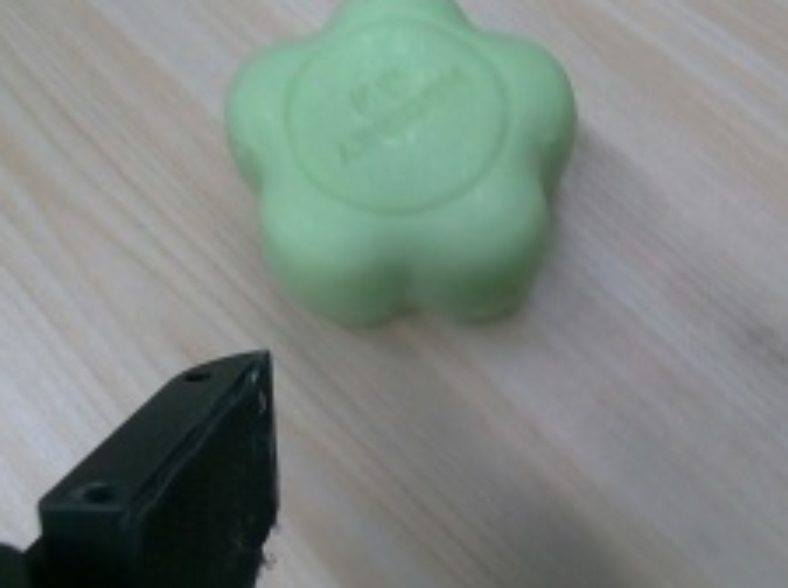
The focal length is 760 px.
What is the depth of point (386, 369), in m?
0.157
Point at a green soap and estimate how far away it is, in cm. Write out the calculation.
Pixel: (401, 117)
Opposite edges: (237, 160), (573, 141)
Apparent size = √((573 − 237)² + (160 − 141)²) = 337 px
Real size ≈ 6.1 cm
Depth = focal length × real size ÷ apparent size = 760 × 6.1 ÷ 337 = 13.8 cm
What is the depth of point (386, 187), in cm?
12.8
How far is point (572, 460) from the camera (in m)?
0.152
